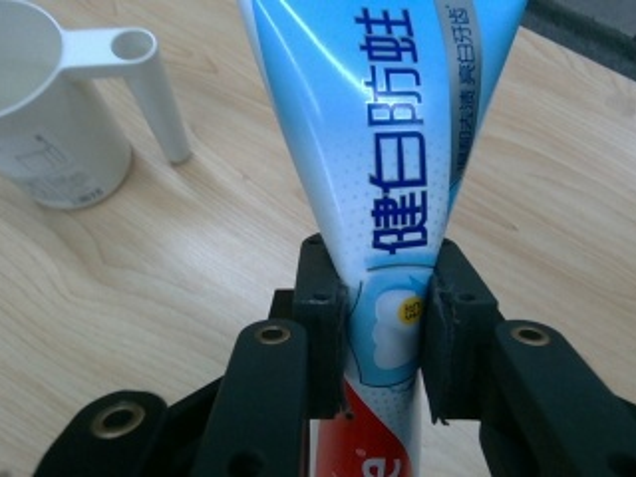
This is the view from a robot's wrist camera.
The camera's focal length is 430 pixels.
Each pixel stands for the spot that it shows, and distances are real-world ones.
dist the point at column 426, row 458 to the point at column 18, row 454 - 216 mm
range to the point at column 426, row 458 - 235 mm
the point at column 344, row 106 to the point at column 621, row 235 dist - 301 mm
